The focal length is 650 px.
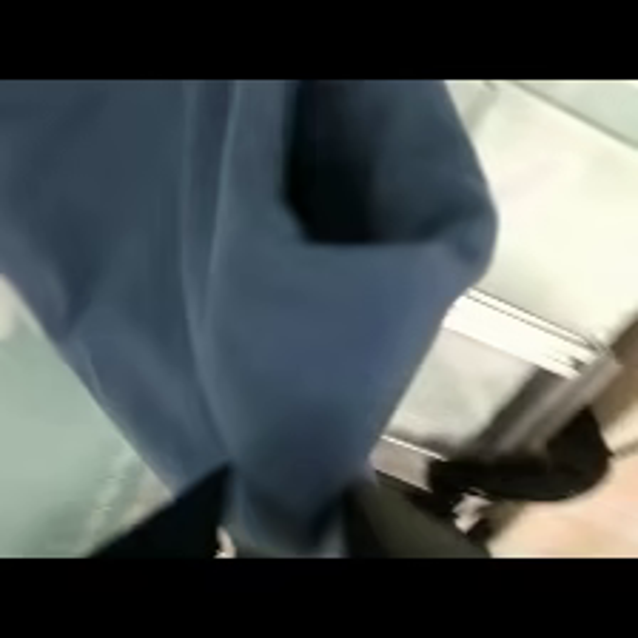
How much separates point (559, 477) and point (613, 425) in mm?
51

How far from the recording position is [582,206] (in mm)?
361

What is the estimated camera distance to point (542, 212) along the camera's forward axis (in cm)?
36.2

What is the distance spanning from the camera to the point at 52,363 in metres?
0.422

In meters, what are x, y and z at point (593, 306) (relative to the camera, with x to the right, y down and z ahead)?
(0.191, -0.029, 0.395)

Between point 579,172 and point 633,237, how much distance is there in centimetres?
5.5

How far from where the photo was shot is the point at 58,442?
1.506 feet

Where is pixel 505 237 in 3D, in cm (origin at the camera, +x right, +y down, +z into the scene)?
(12.9, -6.6, 37.0)

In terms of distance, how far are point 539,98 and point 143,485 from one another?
353mm

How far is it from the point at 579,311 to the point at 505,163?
0.110 metres

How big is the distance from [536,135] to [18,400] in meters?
0.354

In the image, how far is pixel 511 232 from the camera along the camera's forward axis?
368 millimetres

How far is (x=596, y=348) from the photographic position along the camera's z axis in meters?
0.408

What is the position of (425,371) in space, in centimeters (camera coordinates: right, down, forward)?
(9.7, 1.1, 42.3)

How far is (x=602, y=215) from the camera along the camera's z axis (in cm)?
36.4

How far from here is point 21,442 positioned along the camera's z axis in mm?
456

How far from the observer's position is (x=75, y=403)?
442 millimetres

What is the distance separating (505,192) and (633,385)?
16.6 cm

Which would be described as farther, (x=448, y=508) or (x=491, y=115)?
(x=448, y=508)

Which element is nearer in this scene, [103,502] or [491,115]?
[491,115]
